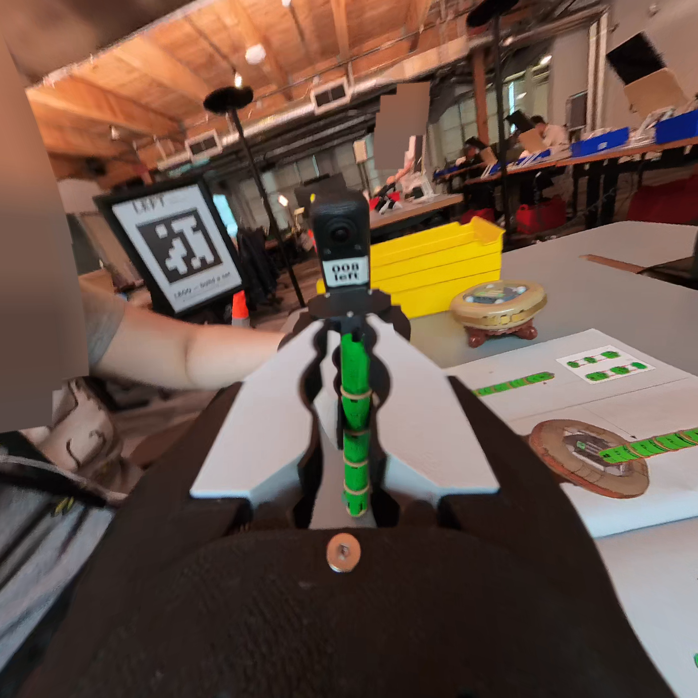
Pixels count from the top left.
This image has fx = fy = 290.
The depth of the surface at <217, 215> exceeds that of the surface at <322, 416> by 61.9 cm.
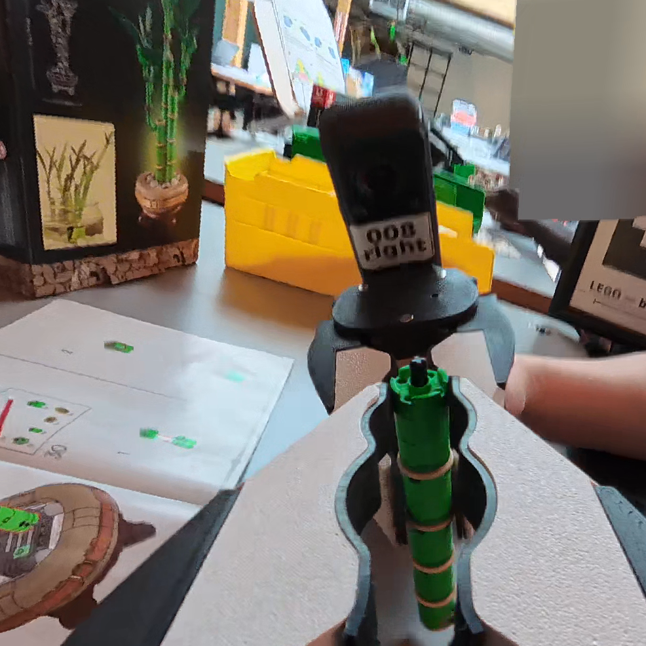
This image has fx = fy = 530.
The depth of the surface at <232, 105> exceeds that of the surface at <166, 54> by 466.6 cm.
